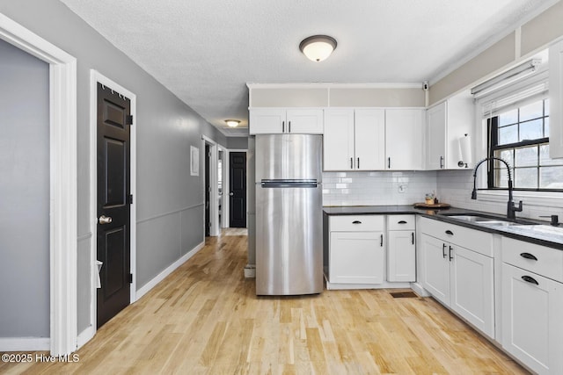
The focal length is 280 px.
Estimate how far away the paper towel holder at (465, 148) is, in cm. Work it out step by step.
Endpoints: (465, 133), (465, 167)
Physical size ≈ 36.6 cm
Size in the image = 167 - 133 = 34 px
Distance from the camera = focal length · physical size / size in the image = 280 · 36.6 / 34 = 301.4 cm
